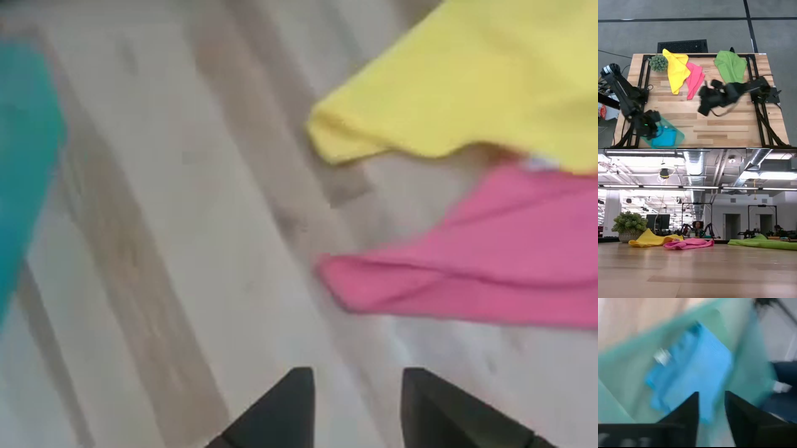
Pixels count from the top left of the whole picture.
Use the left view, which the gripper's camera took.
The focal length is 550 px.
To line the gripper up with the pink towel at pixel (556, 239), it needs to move 173mm right.
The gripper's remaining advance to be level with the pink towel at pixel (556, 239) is 292mm.
